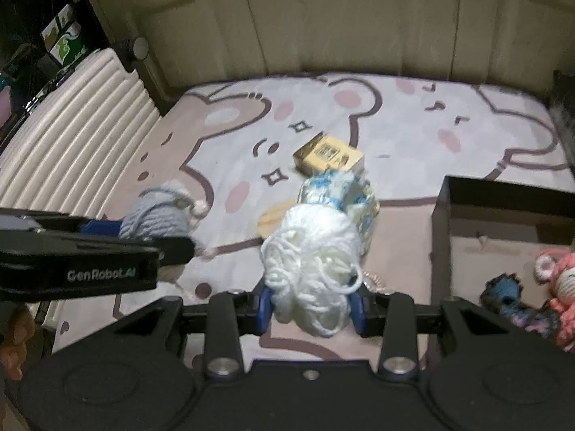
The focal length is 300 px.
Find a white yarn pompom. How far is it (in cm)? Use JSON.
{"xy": [310, 257], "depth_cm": 12.3}
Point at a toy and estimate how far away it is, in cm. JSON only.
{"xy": [568, 267], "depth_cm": 21.8}
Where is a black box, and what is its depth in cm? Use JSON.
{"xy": [492, 228], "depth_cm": 30.2}
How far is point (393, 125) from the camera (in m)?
0.420
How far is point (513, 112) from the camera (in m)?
0.408
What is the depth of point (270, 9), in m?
0.439
